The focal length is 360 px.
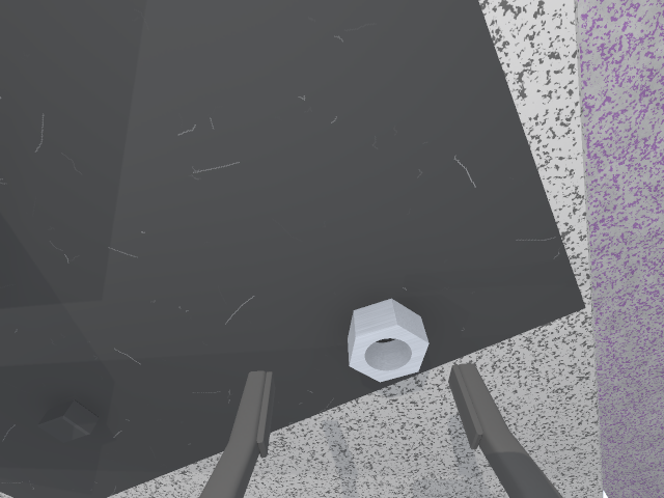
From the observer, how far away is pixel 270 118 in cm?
12.3

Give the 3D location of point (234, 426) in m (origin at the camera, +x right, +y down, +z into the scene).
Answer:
(-0.028, 0.052, 0.106)

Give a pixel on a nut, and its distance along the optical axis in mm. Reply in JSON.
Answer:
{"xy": [389, 353], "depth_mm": 174}

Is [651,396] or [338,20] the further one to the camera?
[651,396]

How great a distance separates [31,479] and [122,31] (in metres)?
0.30

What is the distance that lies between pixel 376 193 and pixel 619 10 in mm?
907

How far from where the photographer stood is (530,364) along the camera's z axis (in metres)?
0.19

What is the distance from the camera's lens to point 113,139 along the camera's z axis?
0.13 m

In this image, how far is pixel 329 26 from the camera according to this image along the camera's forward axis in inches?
4.27

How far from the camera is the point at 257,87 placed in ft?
0.39

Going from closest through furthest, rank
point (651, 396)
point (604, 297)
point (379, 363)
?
1. point (379, 363)
2. point (604, 297)
3. point (651, 396)

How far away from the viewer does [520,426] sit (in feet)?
0.72

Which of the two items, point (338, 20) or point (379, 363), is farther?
point (379, 363)

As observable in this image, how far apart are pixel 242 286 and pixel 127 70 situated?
0.09 meters

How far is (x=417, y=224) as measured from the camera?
0.14 meters

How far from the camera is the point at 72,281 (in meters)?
0.16

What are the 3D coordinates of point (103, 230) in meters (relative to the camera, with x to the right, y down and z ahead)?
(-0.092, -0.007, 0.145)

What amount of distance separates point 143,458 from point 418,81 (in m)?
0.27
